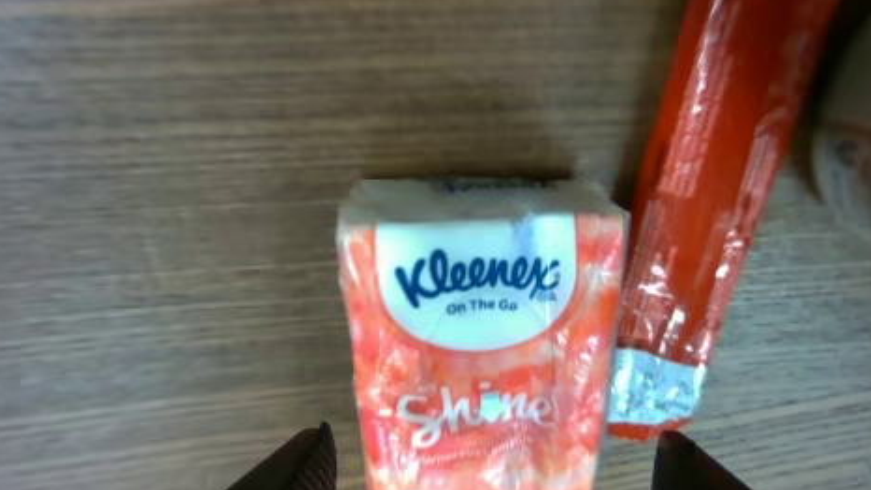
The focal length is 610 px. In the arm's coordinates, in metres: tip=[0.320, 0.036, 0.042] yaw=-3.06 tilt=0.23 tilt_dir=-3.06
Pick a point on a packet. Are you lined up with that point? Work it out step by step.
Packet: at (481, 257)
Where the gripper would land: (468, 380)
Gap right in the image ~ 0.002 m
Gap up in the image ~ 0.024 m
Image right, in the arm's axes = (cos(yaw), sin(yaw)) = (cos(-3.06), sin(-3.06)) = (-0.997, -0.082)
Image up, in the arm's axes = (-sin(yaw), cos(yaw)) = (0.082, -0.997)
Move = gap right * image right + gap up * image up = 0.002 * (-0.997, -0.082) + 0.024 * (0.082, -0.997) = (0.000, -0.024) m
Target = tip + move = (0.320, 0.036) + (0.000, -0.024) = (0.320, 0.012) m
Distance to move = sqrt(0.000**2 + (-0.024)**2) = 0.024 m
Lined up (within 0.02 m)? 0.024 >= 0.02, so no
